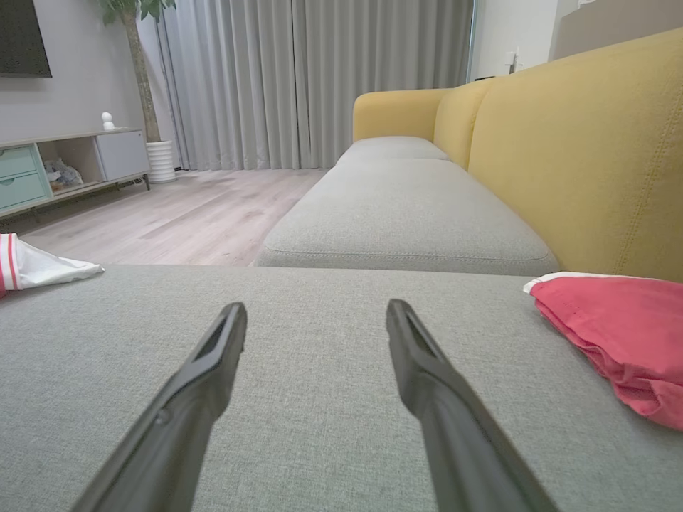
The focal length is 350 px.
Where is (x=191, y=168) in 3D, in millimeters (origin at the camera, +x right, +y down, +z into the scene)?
(-1679, -978, 3876)

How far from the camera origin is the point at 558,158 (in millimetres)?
733

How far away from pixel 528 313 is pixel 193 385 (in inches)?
13.95

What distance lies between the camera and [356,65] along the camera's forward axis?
11.172 ft

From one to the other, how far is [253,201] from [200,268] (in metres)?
2.037

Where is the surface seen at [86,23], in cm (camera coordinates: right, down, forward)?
(-196.6, -181.1, 260.9)

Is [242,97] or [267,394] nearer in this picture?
[267,394]

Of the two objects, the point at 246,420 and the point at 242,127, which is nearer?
the point at 246,420

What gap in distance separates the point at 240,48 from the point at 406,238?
358.9 cm

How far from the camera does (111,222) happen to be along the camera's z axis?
6.701 ft

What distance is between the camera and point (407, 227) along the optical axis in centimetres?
68.2

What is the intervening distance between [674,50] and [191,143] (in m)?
4.008

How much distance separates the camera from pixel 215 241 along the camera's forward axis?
1.686 metres

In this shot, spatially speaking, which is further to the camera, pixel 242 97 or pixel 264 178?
pixel 242 97

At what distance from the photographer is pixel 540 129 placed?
2.753ft

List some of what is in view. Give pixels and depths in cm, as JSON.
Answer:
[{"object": "jersey", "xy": [660, 334], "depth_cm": 25.6}]

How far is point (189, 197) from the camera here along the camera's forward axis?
2628mm

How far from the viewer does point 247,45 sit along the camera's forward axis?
134.92 inches
